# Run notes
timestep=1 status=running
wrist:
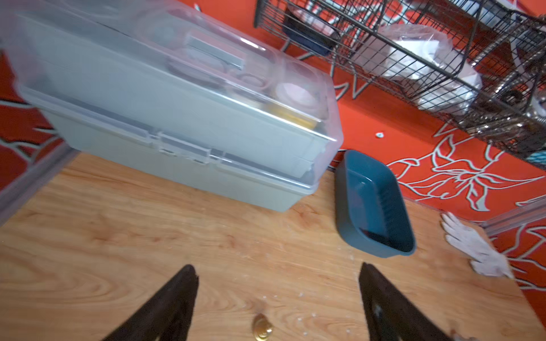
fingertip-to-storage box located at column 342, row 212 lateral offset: Right: 144 millimeters
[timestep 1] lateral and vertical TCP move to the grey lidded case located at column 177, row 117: Left: 122 millimeters / up: 30 millimeters
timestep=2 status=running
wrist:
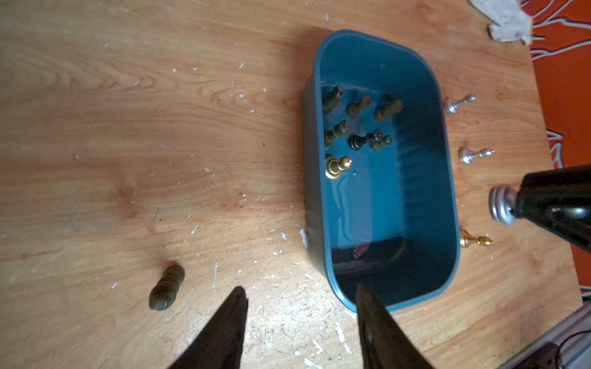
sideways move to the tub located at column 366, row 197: Right: 86 millimeters
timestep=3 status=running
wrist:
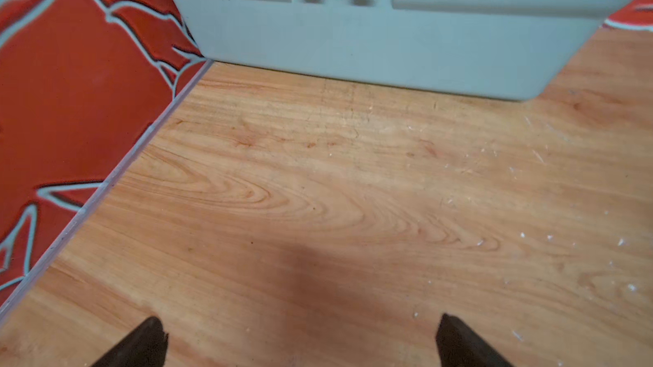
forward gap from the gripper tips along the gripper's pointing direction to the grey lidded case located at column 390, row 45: 224 millimeters
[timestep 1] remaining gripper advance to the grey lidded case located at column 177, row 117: 175 millimeters
